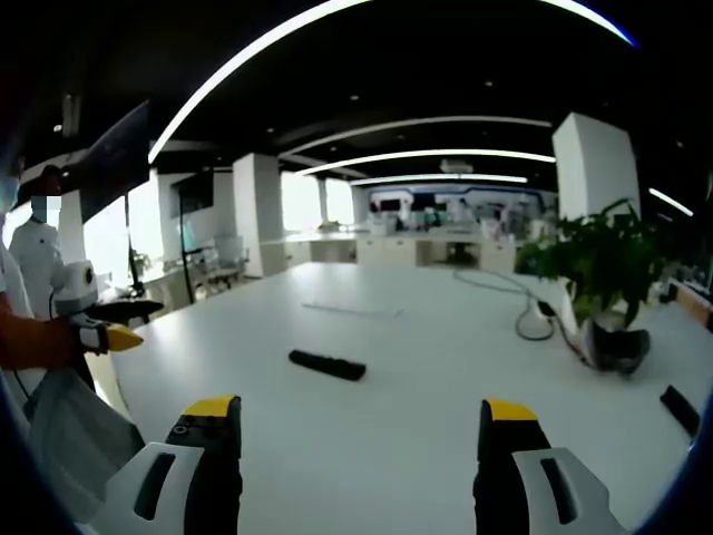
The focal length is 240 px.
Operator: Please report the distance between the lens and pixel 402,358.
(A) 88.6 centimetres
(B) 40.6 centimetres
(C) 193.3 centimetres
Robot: (B)
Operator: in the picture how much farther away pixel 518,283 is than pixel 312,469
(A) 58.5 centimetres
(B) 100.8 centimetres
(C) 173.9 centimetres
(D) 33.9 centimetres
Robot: (A)
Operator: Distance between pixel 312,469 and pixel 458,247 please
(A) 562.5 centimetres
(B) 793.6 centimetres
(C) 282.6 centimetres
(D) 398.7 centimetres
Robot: (D)
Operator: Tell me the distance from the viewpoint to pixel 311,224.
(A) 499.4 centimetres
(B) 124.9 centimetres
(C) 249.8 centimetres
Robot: (A)
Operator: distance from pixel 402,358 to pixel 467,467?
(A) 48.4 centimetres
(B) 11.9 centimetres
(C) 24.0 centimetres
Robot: (C)
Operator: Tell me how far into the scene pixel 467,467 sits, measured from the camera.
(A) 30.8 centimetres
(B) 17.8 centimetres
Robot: (B)
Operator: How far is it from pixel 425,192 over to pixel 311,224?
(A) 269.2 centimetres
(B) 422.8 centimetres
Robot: (A)
